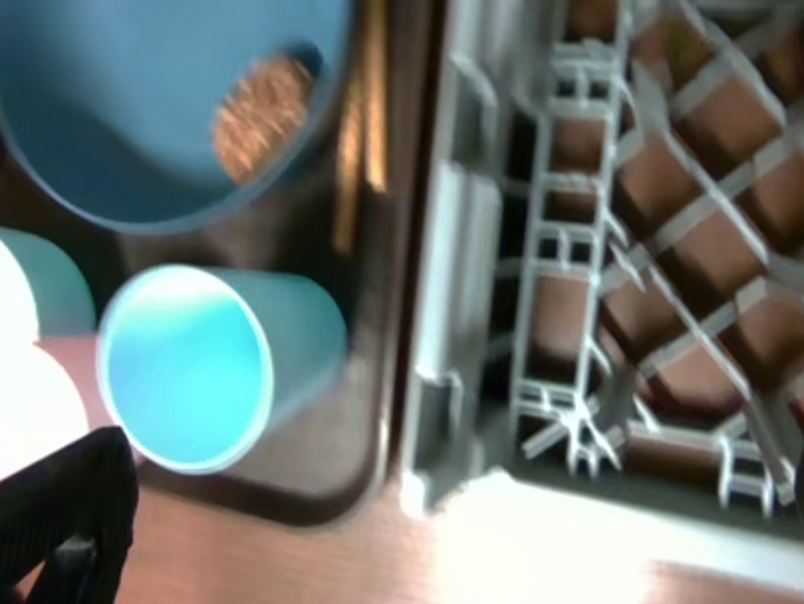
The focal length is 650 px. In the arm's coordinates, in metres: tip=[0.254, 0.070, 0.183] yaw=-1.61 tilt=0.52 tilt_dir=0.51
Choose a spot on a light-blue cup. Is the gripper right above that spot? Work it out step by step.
Light-blue cup: at (223, 354)
Where the gripper would land: (599, 332)
Gap right in the image ≈ -0.172 m
Gap up in the image ≈ -0.015 m
Image right, in the arm's axes = (cos(yaw), sin(yaw)) = (cos(-1.61), sin(-1.61)) = (-0.039, -0.999)
Image up, in the arm's axes = (-sin(yaw), cos(yaw)) = (0.999, -0.039)
Move = gap right * image right + gap up * image up = -0.172 * (-0.039, -0.999) + (-0.015) * (0.999, -0.039) = (-0.008, 0.172) m
Target = tip + move = (0.254, 0.070) + (-0.008, 0.172) = (0.246, 0.242) m
Distance to move = sqrt((-0.008)^2 + 0.172^2) = 0.172 m
Lined up (within 0.02 m)? 0.172 >= 0.02, so no
